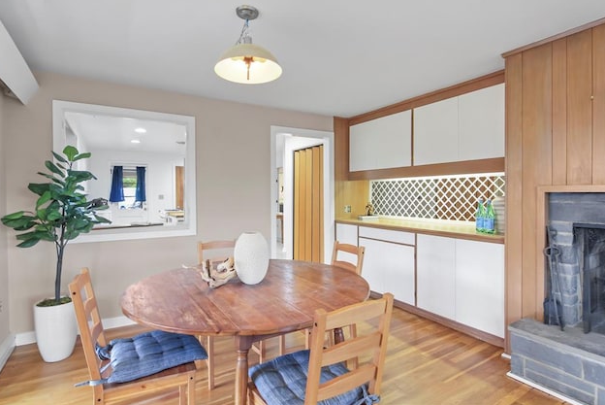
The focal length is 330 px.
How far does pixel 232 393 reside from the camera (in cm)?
205

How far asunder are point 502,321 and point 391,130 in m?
2.21

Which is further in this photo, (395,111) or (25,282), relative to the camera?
(395,111)

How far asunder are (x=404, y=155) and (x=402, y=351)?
201 centimetres

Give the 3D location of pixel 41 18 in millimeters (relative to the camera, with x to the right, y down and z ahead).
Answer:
(-1528, -1072, 1918)

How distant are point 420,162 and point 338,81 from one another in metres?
1.23

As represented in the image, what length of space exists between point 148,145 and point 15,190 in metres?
3.11

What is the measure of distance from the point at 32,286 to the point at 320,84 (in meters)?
3.02

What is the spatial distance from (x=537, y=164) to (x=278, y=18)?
1.99 meters

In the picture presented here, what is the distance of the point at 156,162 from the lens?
5.96 meters

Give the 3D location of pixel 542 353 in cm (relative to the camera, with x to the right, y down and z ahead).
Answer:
(151, 95, 207)

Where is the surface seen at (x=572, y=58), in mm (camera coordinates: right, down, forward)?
(1738, -924, 2122)

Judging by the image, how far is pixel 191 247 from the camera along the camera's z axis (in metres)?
3.40

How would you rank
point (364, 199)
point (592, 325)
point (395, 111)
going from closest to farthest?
point (592, 325) → point (395, 111) → point (364, 199)

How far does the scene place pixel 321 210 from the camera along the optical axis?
4622 millimetres

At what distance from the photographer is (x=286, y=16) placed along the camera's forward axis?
6.16 ft

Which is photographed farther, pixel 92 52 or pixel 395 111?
pixel 395 111

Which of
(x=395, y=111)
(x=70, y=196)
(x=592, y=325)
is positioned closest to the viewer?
(x=592, y=325)

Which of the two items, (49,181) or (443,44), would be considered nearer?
(443,44)

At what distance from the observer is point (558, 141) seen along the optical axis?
220 centimetres

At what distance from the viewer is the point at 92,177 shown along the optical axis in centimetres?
263

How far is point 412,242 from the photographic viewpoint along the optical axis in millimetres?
3310

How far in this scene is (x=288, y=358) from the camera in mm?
1498
